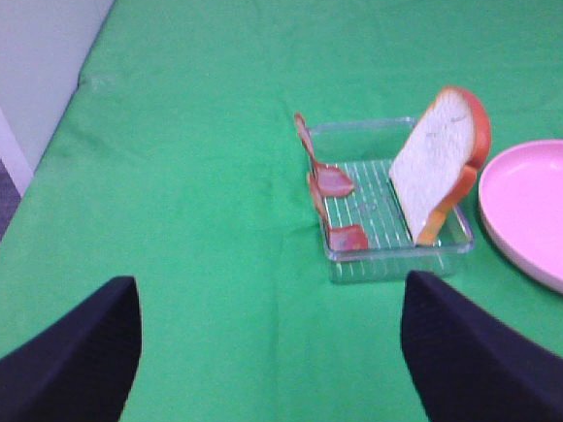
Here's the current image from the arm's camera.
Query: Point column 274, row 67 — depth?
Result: 741 mm
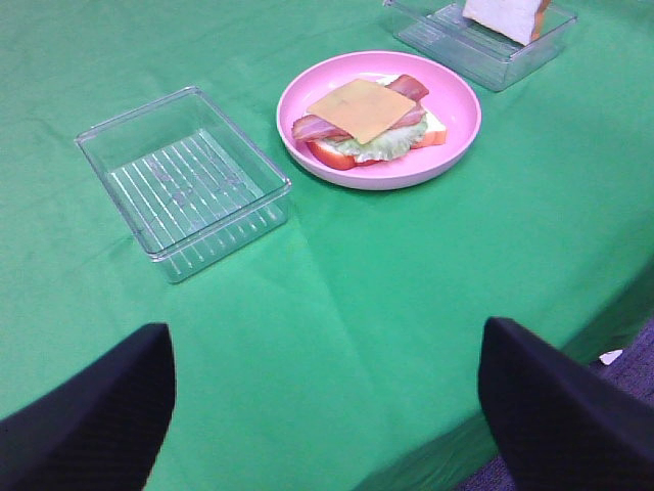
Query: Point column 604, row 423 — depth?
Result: 75 mm
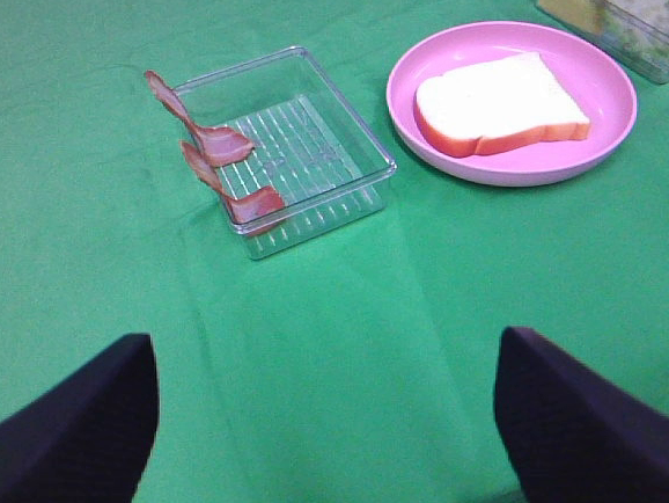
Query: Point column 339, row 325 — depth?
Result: 407 mm
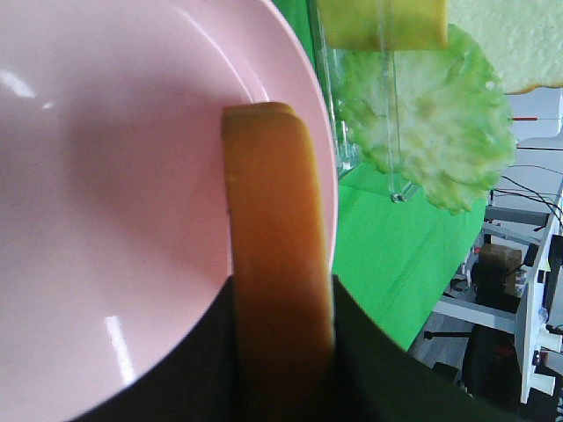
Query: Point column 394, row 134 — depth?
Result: 246 mm
